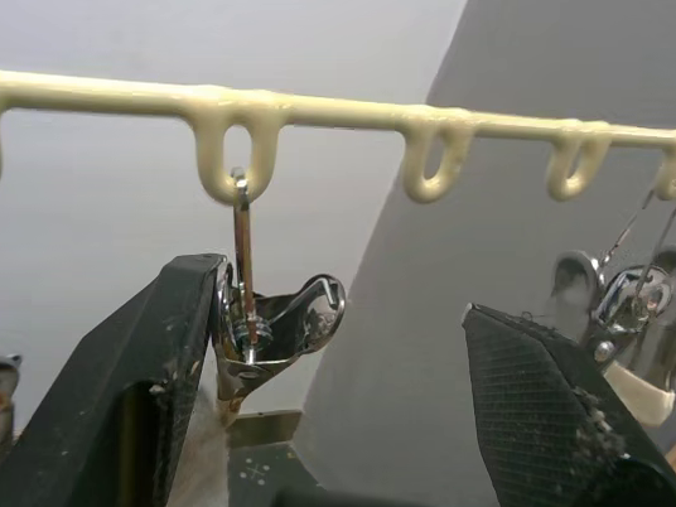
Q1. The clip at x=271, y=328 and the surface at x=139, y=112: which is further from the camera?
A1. clip at x=271, y=328

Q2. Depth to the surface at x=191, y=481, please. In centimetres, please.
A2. 9.2

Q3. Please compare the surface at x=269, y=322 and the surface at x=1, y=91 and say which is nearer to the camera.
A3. surface at x=1, y=91

